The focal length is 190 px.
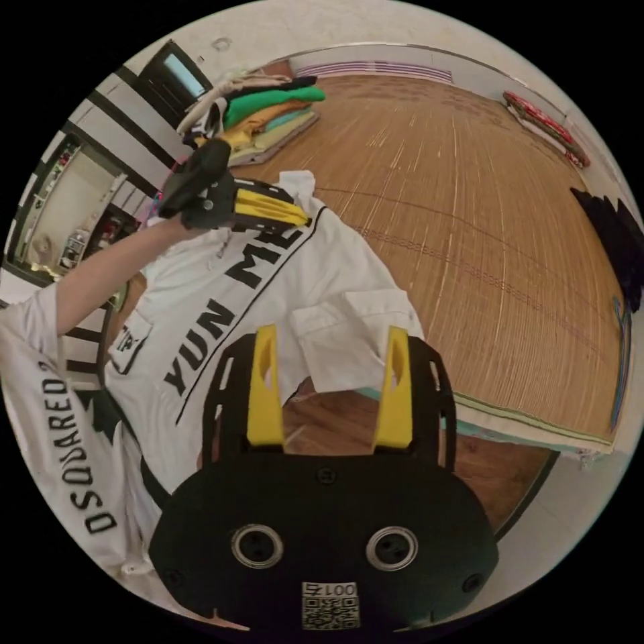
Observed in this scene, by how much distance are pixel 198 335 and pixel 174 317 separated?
0.099 metres

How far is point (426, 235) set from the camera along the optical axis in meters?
0.260

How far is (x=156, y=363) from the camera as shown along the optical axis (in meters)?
0.306

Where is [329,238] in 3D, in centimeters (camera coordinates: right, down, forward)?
(1.0, -14.2, 28.1)

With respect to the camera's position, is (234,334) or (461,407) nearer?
(461,407)

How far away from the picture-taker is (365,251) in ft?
0.865

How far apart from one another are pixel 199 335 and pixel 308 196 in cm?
32.1

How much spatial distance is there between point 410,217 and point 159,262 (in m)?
0.605

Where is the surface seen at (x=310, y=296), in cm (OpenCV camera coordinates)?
(-1.7, -4.4, 26.5)

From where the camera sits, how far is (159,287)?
0.359m

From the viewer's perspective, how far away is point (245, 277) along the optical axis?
0.974 ft

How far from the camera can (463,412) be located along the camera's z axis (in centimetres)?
20.5

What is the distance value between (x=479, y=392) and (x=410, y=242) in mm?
250

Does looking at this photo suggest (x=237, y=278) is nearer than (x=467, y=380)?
No

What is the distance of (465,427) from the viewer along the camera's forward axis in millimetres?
215

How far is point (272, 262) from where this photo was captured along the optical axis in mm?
292

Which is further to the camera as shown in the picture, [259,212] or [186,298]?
[186,298]

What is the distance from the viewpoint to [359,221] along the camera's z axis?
0.292 meters

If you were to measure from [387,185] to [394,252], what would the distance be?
171 mm

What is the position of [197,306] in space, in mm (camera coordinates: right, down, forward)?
(-239, -40, 311)

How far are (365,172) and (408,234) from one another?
195 millimetres
